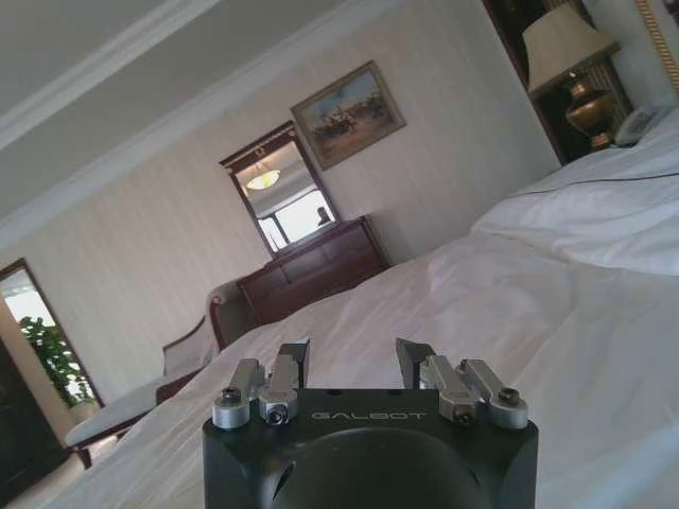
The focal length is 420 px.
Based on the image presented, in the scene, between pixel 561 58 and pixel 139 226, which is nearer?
pixel 561 58

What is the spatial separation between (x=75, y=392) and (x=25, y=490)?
58.62 inches

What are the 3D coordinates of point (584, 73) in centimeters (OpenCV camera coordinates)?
(124.4, -92.1, 205.6)

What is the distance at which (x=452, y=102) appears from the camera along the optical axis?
11.074 feet

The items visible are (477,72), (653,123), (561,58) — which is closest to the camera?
(653,123)

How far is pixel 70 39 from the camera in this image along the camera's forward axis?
8.033ft

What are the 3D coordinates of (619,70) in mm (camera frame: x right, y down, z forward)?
(1450, -958, 2102)

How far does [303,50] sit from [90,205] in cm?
245.1

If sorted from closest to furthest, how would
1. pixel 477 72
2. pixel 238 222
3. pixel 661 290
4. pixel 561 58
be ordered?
1. pixel 661 290
2. pixel 561 58
3. pixel 477 72
4. pixel 238 222

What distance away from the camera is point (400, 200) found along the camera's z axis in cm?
353.1

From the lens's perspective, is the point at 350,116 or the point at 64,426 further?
the point at 64,426

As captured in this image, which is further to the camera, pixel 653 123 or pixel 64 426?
pixel 64 426

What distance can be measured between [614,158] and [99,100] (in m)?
3.20

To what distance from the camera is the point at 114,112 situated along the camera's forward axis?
318.9cm

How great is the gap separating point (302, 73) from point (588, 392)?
362.6 centimetres

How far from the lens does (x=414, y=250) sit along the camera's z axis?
3.56 meters

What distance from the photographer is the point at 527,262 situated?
806mm

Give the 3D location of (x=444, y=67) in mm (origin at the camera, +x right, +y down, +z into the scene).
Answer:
(886, -1548, 3354)

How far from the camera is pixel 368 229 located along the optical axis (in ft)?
10.24

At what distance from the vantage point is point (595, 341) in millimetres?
402

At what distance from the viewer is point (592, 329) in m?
0.43

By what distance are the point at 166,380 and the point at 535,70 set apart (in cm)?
353.1

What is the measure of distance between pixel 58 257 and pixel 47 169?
3.241 ft
